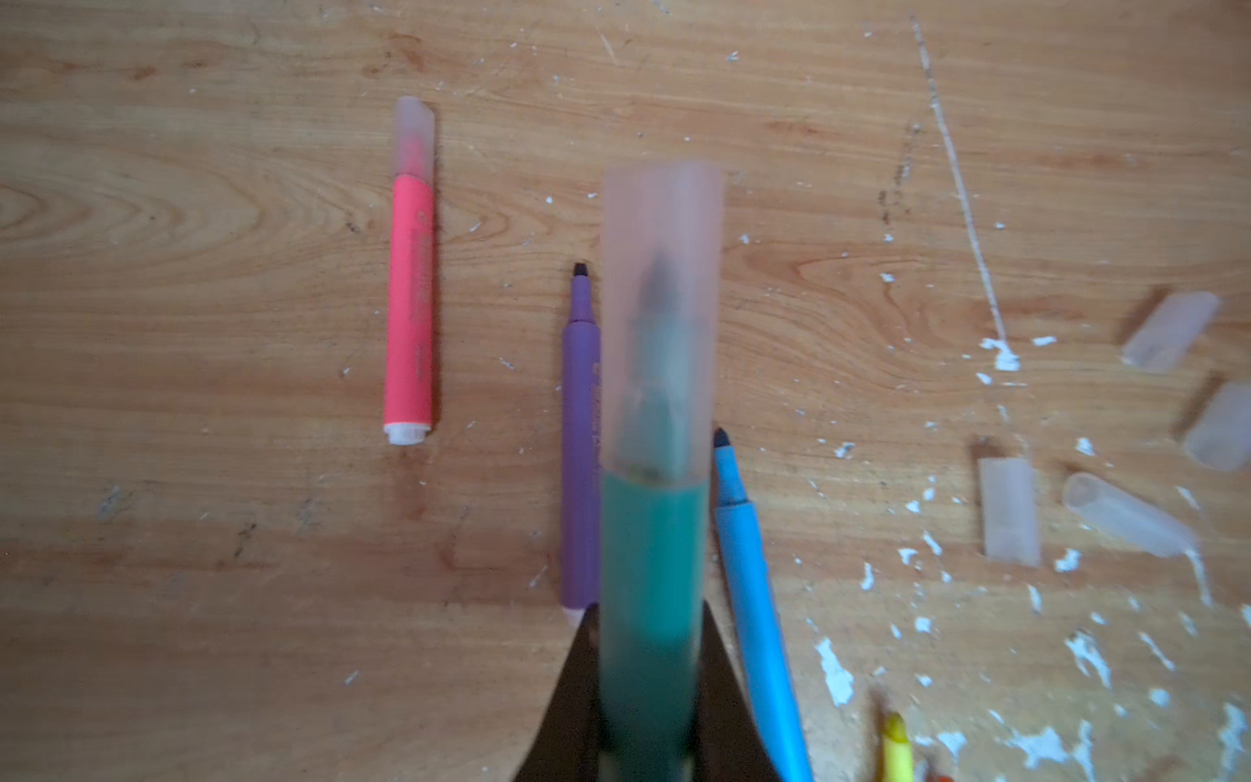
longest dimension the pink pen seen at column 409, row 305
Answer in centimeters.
13.8 centimeters.

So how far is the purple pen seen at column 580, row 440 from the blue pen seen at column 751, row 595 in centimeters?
7.6 centimeters.

